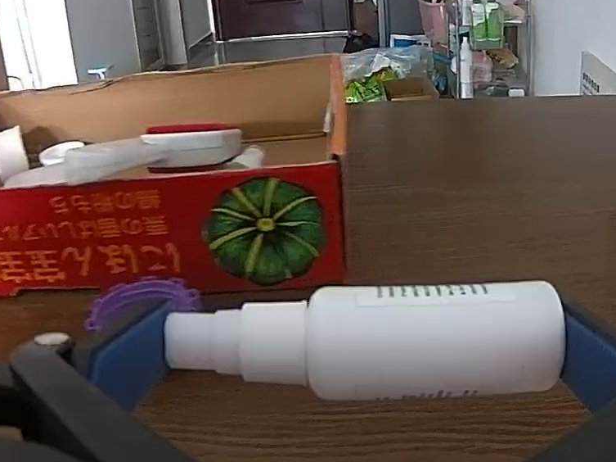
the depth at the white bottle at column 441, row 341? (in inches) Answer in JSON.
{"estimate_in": 4.8}

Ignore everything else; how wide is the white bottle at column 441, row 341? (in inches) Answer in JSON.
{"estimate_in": 1.0}

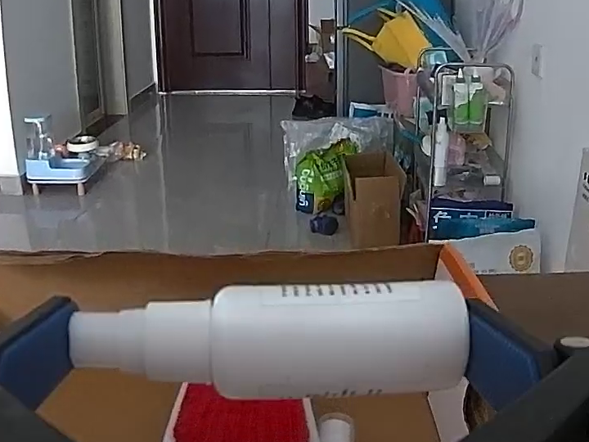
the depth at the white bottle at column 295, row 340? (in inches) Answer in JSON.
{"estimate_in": 4.8}

